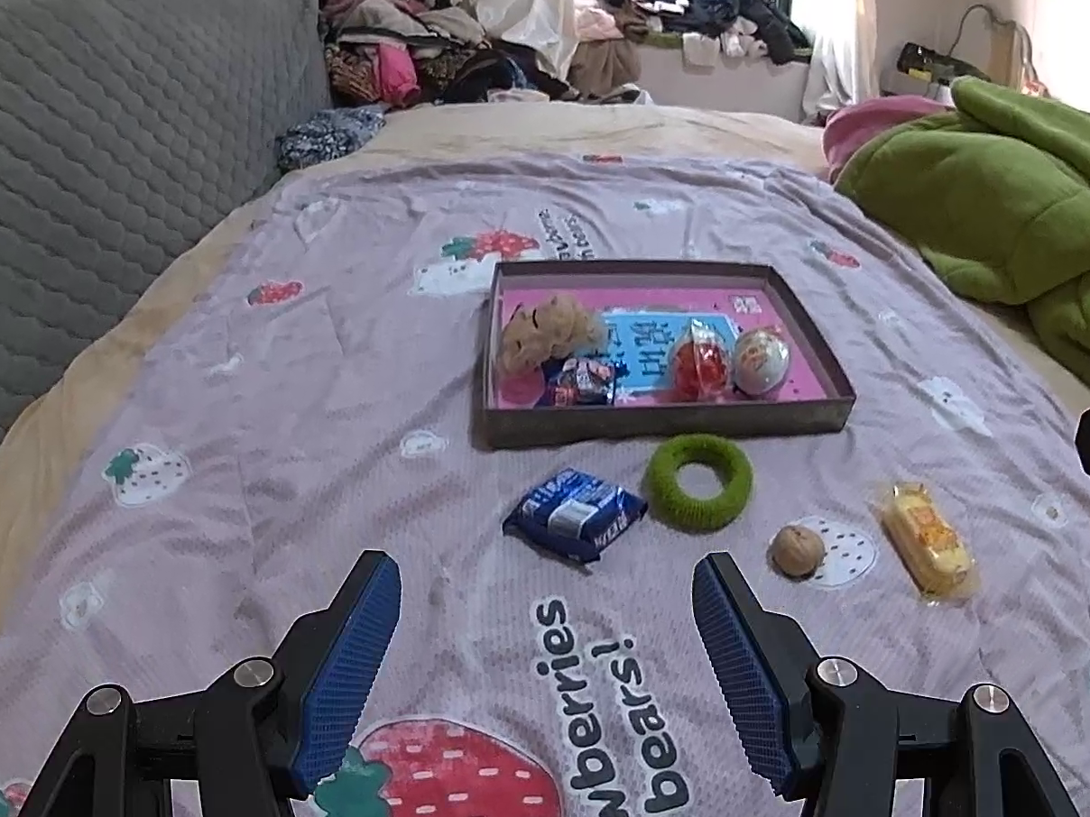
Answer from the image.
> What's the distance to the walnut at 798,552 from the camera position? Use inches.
Depth: 11.8in.
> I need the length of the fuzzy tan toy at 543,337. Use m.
It measures roughly 0.084m.
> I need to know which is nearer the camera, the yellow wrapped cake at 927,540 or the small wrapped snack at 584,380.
The yellow wrapped cake is closer.
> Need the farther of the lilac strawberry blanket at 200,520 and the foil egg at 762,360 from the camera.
The foil egg.
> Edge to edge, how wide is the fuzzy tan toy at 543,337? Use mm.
Probably around 46mm.
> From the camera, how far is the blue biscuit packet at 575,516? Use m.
Estimated at 0.328m.
